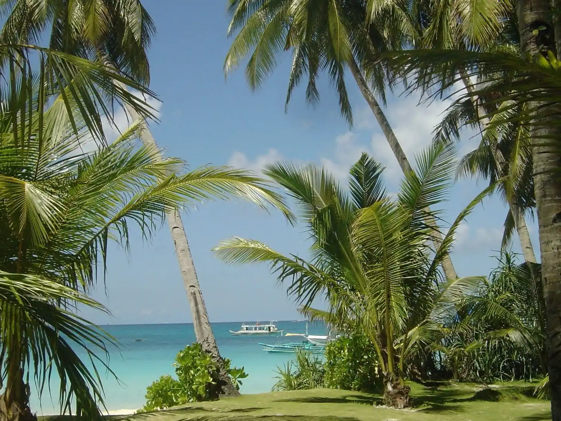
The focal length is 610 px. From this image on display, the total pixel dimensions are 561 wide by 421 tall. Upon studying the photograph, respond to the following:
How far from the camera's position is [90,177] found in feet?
22.7

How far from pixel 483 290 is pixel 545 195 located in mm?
8226

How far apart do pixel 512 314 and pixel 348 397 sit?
3.45m

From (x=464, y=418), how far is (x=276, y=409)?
8.34 ft

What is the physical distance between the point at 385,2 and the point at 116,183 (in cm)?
938

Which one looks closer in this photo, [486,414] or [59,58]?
[59,58]

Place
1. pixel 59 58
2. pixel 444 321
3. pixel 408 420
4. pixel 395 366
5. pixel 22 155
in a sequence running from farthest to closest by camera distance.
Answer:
pixel 444 321 > pixel 395 366 > pixel 408 420 > pixel 22 155 > pixel 59 58

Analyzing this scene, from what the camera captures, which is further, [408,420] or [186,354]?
[186,354]

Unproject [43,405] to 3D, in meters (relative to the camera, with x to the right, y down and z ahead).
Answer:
(-7.46, 6.15, 19.46)

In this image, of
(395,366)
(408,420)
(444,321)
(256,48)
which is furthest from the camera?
(256,48)

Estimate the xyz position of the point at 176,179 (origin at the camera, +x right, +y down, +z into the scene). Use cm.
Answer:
(-118, -35, 698)

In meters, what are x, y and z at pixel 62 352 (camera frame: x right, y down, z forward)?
(-1.39, 0.90, 3.93)

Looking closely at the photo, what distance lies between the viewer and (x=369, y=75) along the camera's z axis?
57.2 feet

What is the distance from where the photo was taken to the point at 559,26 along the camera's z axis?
5.65 metres

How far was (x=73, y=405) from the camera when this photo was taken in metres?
9.27

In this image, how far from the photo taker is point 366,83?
57.1ft

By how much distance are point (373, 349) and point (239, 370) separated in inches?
95.3

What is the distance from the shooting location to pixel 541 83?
2.16 m

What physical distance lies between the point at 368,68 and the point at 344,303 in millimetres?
4939

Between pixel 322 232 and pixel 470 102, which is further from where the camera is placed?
pixel 322 232

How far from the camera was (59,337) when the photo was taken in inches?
157

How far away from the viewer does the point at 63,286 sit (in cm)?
424

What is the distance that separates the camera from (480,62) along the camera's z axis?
2707 mm
